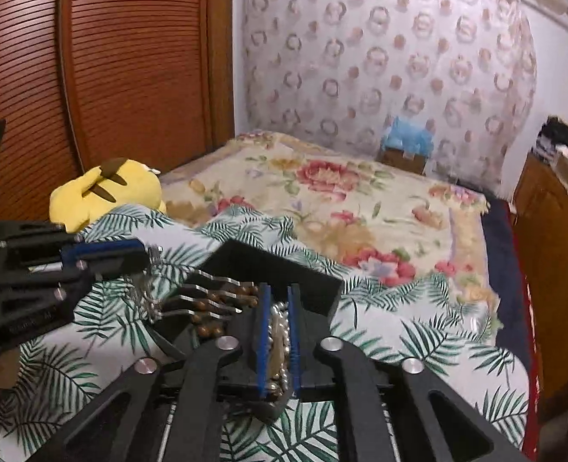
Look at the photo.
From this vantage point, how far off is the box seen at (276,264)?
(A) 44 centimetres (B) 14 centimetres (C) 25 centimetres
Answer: (C)
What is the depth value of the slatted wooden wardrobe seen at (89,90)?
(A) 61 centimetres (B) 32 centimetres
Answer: (A)
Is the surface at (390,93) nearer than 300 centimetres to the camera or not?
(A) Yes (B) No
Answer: (A)
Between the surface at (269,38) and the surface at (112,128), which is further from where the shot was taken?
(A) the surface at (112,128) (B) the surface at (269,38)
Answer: (B)
